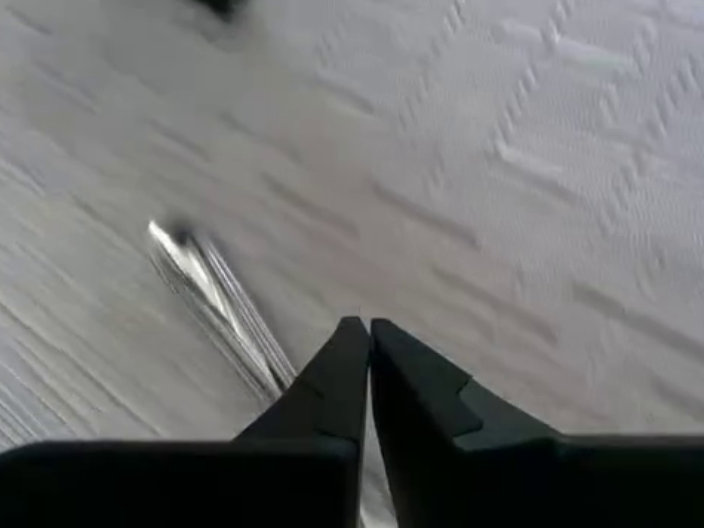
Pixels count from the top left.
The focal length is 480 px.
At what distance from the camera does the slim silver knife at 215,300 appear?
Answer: 0.144 meters.
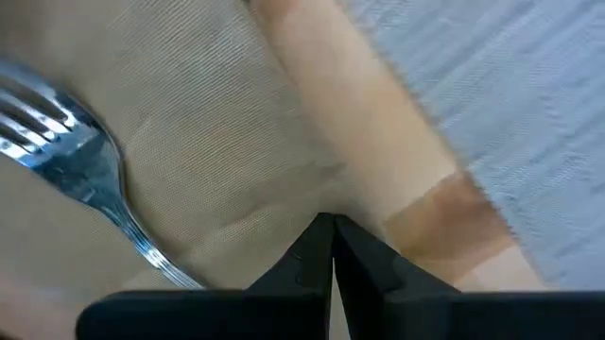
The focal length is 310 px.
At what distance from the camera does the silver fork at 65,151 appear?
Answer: 0.092 meters.
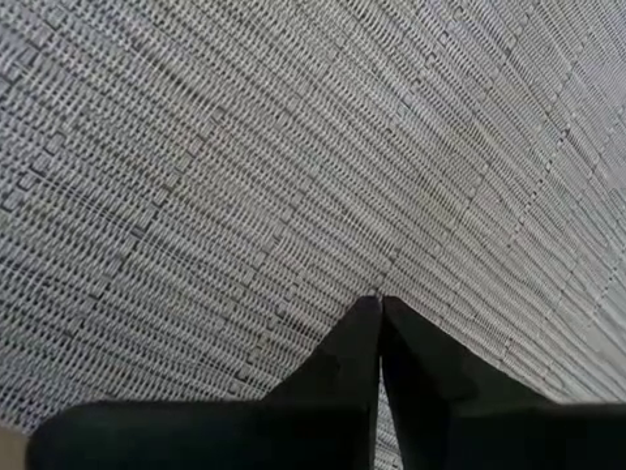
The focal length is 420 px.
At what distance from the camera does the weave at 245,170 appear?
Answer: 0.095 meters.
